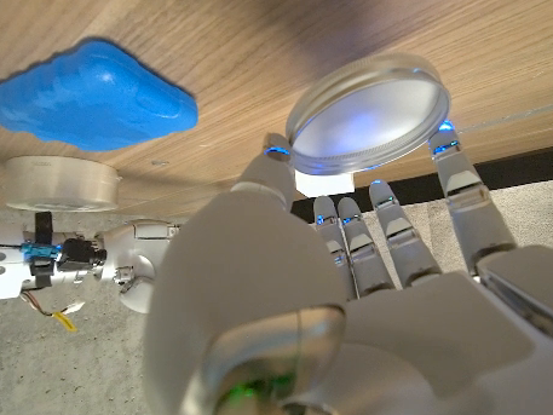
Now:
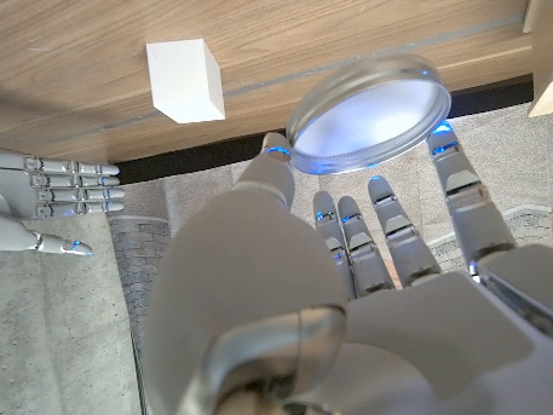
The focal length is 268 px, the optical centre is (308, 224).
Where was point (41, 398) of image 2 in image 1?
out of view
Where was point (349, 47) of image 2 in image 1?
[500, 109]
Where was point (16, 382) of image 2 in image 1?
[139, 413]
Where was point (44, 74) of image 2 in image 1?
[200, 161]
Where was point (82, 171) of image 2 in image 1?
hidden
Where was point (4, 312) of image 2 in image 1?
[136, 347]
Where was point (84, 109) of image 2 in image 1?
[219, 181]
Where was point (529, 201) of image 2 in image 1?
out of view
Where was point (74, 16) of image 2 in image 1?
[243, 120]
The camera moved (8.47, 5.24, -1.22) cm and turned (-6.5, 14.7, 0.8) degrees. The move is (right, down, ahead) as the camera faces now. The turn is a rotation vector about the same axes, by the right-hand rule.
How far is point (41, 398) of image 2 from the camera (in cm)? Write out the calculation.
In image 1: out of view, so can't triangulate
Depth ≈ 75.0 cm
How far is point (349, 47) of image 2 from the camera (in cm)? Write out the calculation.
In image 1: (500, 109)
Lens distortion: small, but non-square pixels can throw off triangulation
Depth ≈ 35.8 cm
